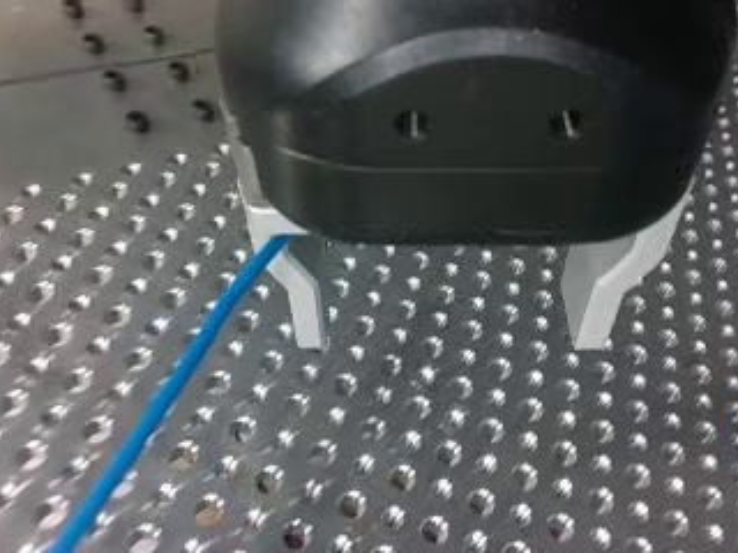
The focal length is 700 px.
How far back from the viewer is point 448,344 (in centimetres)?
27.5

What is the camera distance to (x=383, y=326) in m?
0.28

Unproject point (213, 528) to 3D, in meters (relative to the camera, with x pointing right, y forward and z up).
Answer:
(-0.047, 0.214, -0.077)

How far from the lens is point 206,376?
24.7cm

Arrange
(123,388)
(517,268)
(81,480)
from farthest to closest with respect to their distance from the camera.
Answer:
(517,268) → (123,388) → (81,480)

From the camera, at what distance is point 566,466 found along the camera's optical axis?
24.9cm

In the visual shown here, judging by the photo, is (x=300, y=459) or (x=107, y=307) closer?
(x=300, y=459)

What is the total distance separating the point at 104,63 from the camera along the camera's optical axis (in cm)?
34.4

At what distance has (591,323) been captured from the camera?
17.1 centimetres

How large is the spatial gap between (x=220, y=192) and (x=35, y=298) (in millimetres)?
86

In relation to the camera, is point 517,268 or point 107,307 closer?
point 107,307

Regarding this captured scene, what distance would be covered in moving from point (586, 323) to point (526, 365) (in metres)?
0.11

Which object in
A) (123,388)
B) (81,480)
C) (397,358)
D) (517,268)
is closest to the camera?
(81,480)

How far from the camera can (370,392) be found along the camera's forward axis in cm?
25.5

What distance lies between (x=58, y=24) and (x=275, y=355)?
21.7cm

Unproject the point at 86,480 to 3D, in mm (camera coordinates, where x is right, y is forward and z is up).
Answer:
(-86, 217, -62)

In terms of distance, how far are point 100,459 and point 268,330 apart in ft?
0.24

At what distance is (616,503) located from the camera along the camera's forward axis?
0.801ft

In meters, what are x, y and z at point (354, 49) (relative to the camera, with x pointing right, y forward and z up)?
(-0.002, 0.076, 0.024)

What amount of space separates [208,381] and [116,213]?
3.43 inches

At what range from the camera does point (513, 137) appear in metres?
0.08

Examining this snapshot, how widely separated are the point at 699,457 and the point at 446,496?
0.345 feet

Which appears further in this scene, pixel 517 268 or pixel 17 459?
pixel 517 268
